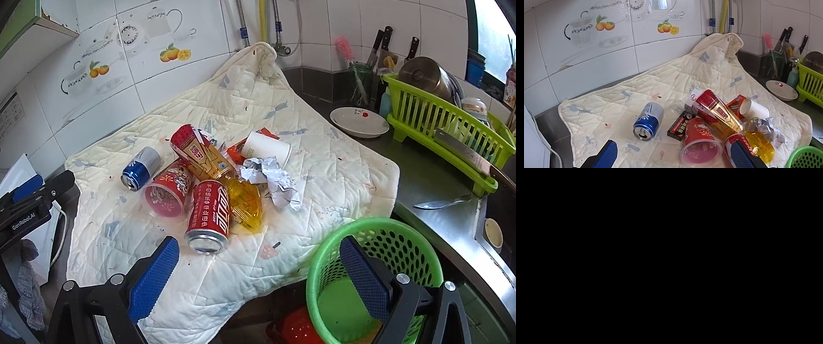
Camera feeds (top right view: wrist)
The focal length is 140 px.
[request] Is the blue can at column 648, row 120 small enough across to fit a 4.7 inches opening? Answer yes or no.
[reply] yes
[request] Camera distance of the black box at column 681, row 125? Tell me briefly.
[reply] The black box at column 681, row 125 appears at a camera distance of 15.7 inches.
